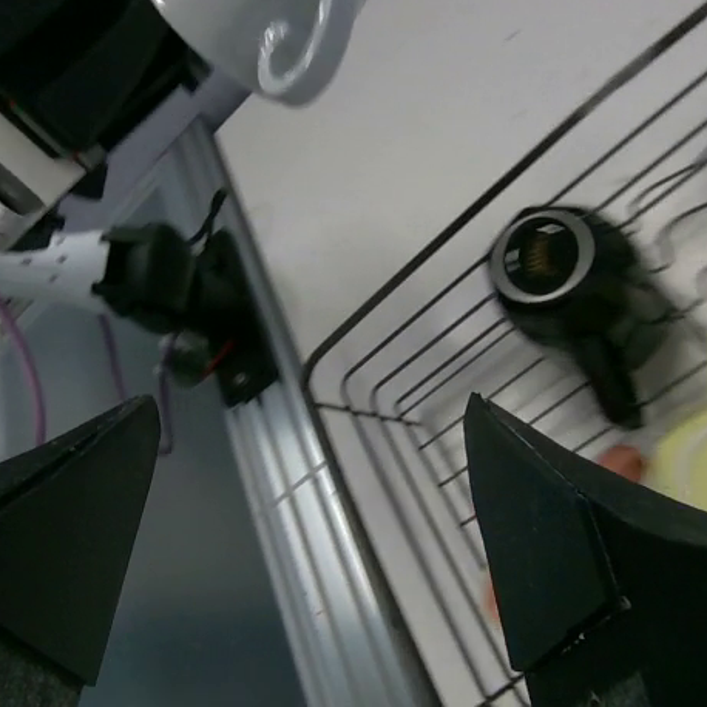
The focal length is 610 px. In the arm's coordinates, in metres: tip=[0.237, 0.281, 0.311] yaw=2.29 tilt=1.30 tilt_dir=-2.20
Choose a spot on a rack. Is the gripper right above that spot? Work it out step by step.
Rack: pixel (706, 181)
Going straight down, the gripper lands at: (620, 496)
Offset right in the picture ~ 0.081 m
Offset up in the picture ~ 0.192 m
Picture right, in the arm's axes = (cos(yaw), sin(yaw)) = (cos(2.29), sin(2.29)) = (-0.659, 0.752)
Picture up, in the arm's axes = (-sin(yaw), cos(yaw)) = (-0.752, -0.659)
Move = offset right * picture right + offset up * picture up = 0.081 * (-0.659, 0.752) + 0.192 * (-0.752, -0.659) = (-0.198, -0.066) m
Goal = tip + move = (0.237, 0.281) + (-0.198, -0.066) = (0.039, 0.215) m
Length of the move = sqrt((-0.198)**2 + (-0.066)**2) = 0.209 m
Lined up (within 0.02 m)? 0.209 >= 0.02, so no
